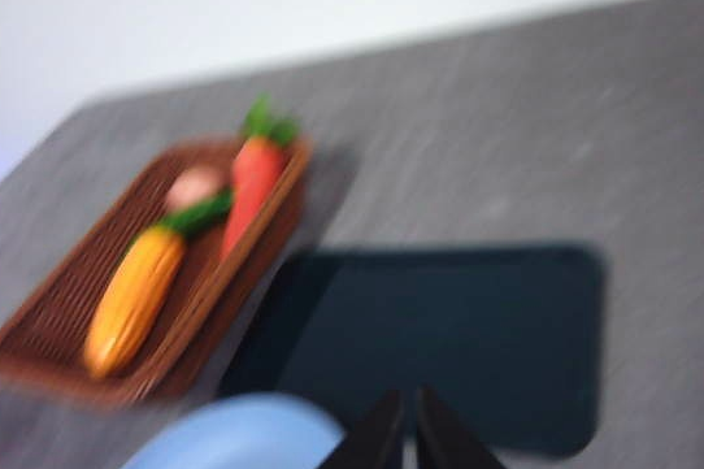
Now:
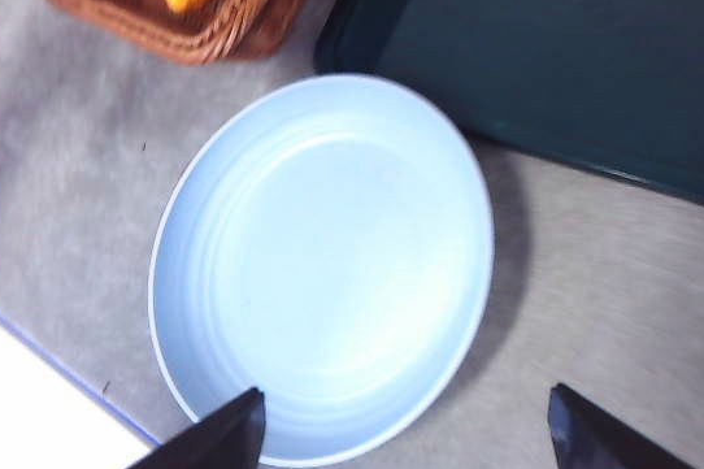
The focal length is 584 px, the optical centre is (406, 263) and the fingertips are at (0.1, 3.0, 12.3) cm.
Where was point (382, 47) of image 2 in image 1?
[280, 371]
